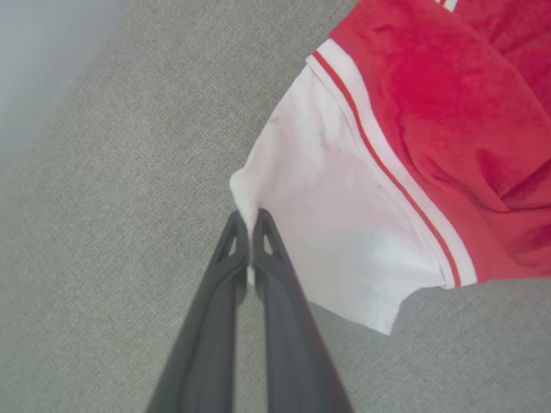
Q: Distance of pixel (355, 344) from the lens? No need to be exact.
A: About 19 cm.
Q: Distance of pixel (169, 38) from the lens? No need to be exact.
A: About 22 cm.
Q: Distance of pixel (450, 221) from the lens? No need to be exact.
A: About 17 cm.
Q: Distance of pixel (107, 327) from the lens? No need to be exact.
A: About 22 cm.
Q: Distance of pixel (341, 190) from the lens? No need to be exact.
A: About 17 cm.
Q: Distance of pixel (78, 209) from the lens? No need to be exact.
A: About 23 cm.
